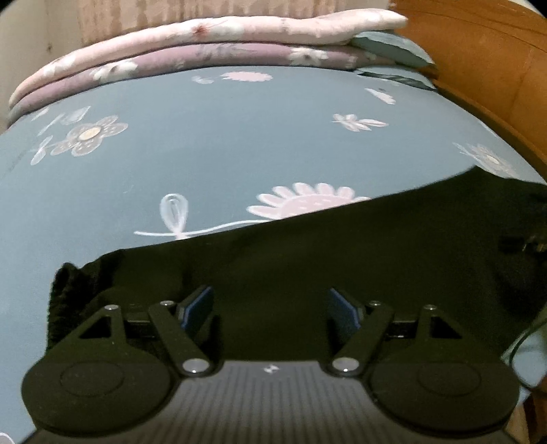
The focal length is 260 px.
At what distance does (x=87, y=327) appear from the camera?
0.072 meters

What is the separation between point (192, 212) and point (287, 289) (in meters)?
0.128

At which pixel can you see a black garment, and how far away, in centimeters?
[342, 246], 22.0 centimeters

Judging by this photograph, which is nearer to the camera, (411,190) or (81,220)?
(81,220)

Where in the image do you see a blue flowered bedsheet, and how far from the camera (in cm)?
(205, 143), 35.3 cm

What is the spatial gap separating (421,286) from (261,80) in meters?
0.652

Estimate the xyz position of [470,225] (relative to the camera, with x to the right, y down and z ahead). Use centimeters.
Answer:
(25.9, -0.8, 25.5)

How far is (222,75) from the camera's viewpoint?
65.8 cm

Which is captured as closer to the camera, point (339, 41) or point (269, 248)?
point (269, 248)

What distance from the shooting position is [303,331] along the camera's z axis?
16.8cm

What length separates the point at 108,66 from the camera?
683 mm

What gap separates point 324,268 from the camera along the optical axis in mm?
204

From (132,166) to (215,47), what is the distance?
74.2cm

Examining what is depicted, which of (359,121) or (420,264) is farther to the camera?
(359,121)

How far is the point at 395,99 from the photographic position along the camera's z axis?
0.622 m

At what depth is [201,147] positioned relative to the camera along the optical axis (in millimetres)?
345

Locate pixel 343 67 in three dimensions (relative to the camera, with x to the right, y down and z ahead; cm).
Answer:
(30.1, -68.4, 87.2)

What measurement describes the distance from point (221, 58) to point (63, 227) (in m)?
0.838

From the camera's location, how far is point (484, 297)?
18.5cm

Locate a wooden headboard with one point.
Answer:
(478, 68)
